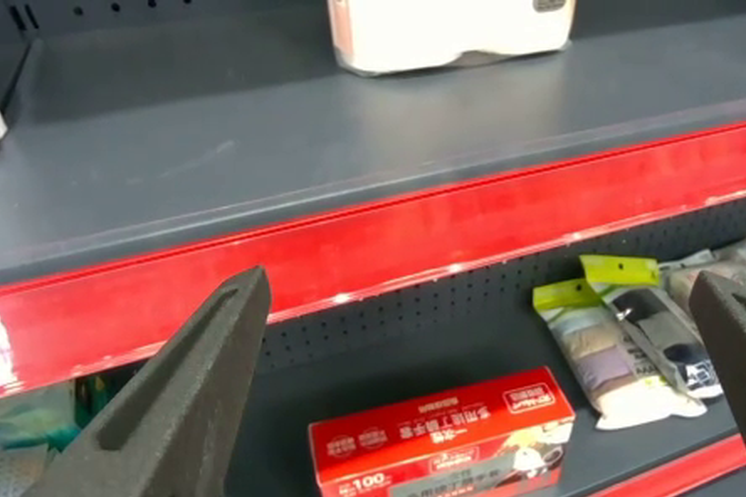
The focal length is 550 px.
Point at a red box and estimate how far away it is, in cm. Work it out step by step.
Position in the image: (441, 454)
Edge pixels: (319, 488), (574, 415)
Apparent size = √((574 - 319)² + (488 - 415)²) = 265 px
Actual size ≈ 24.3 cm
Distance = focal length × actual size / apparent size = 550 × 24.3 / 265 = 50.4 cm
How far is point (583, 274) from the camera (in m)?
0.82
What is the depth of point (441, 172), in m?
0.25
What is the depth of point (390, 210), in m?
0.24
